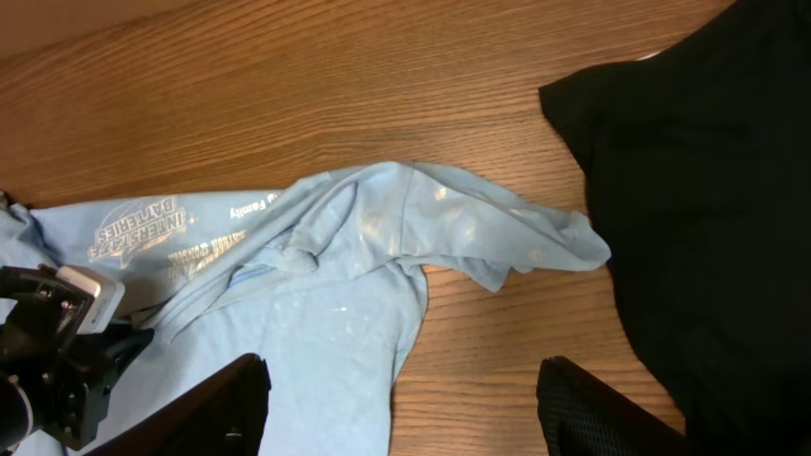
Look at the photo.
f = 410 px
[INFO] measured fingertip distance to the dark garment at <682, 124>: 29.9cm
